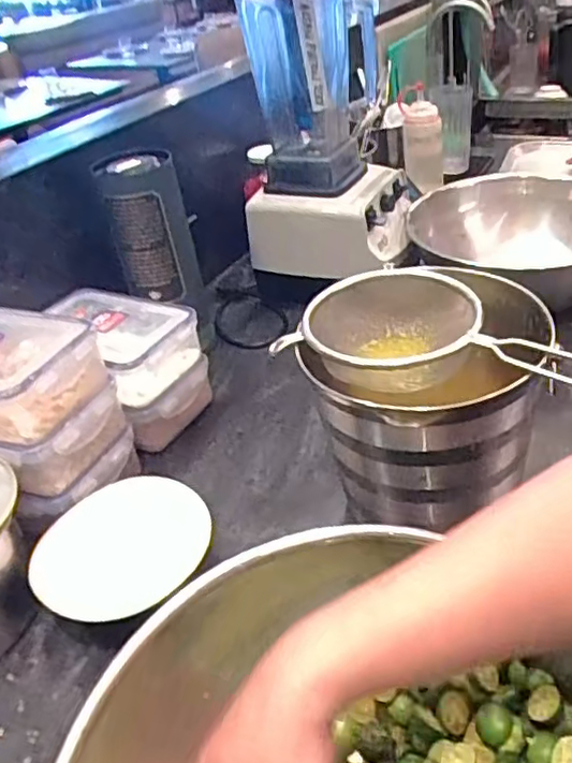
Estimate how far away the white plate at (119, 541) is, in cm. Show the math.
Edges: (33, 549), (208, 549)
Actual span ≈ 15.3 cm
Span in pixels = 208 - 33 = 175 px
Focal length ≈ 670 px
Depth = focal length * actual span / span in pixels = 670 * 15.3 / 175 = 58.6 cm
